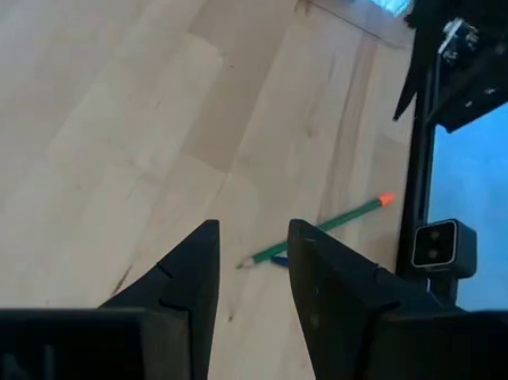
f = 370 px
Q: depth of the green pencil at <381, 202>
(Unit: cm) Roughly is fine. Write numbers in words.
A: thirty-seven centimetres
Q: Is the green pencil at <381, 202> leftward or rightward of the gripper?
A: right
